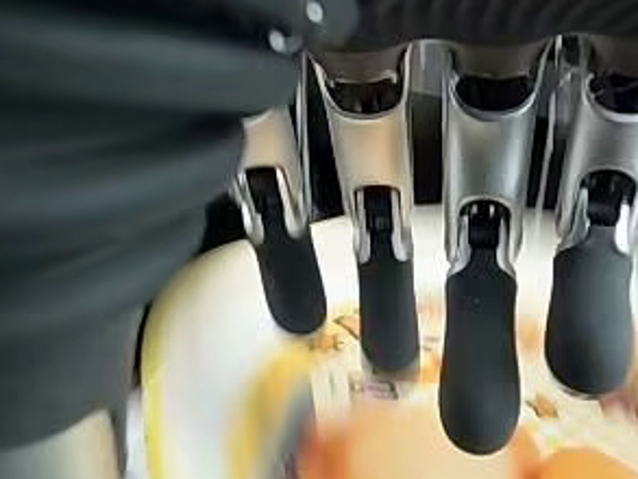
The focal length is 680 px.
the spot at pixel column 586, row 310 camera distance: 120 mm
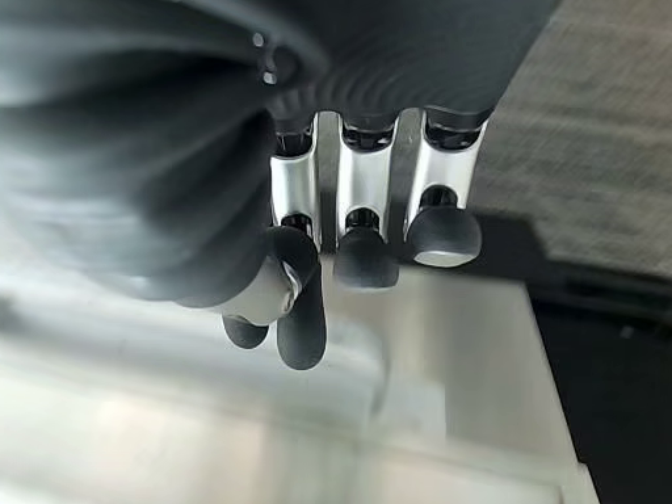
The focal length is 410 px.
the spot at pixel column 106, row 190 camera distance: 50 mm
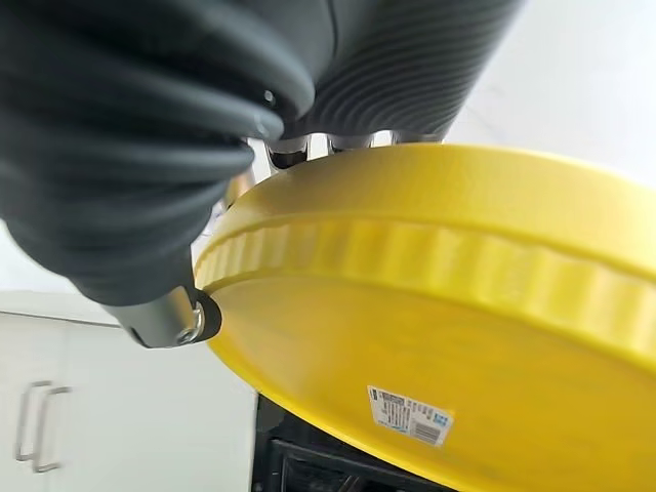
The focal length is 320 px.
the spot at pixel column 144, row 287 camera distance: 74 mm
